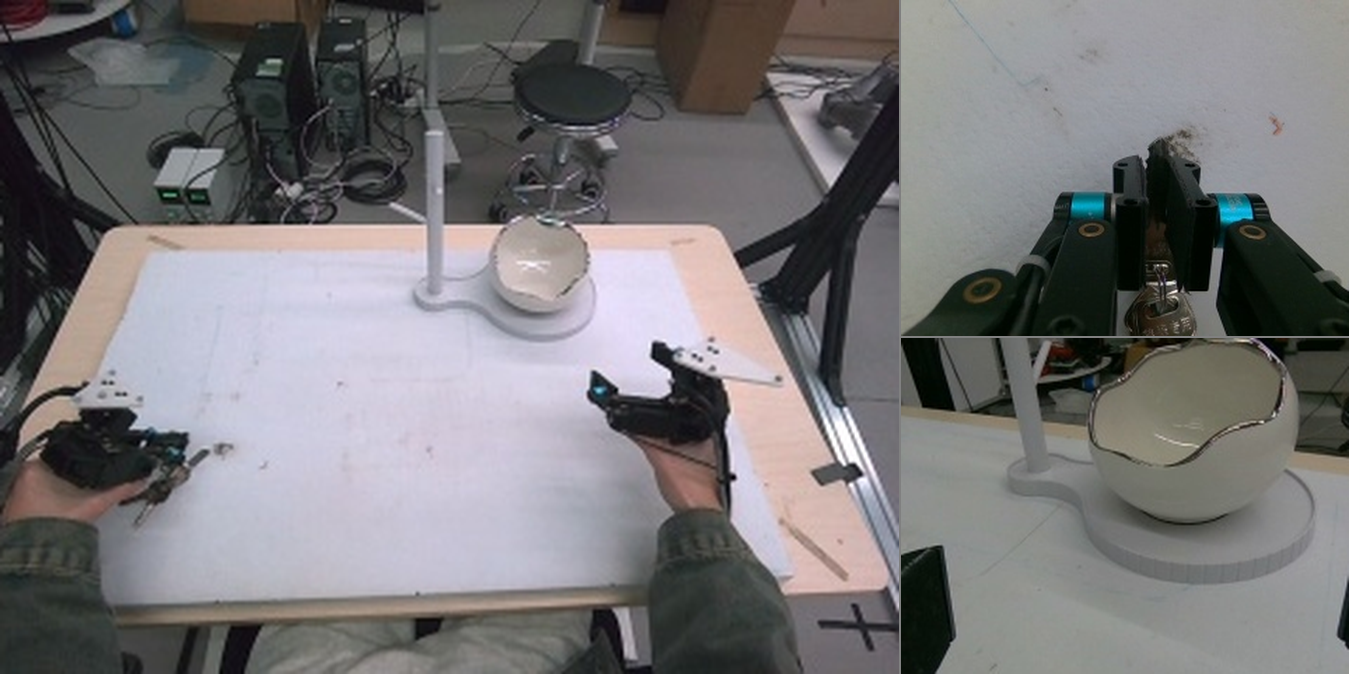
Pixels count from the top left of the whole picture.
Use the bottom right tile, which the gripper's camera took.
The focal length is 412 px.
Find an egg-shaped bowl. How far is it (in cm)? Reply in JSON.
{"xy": [1193, 425], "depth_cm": 30.2}
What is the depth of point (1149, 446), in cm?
30.1
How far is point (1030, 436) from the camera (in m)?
0.34
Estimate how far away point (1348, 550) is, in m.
0.26
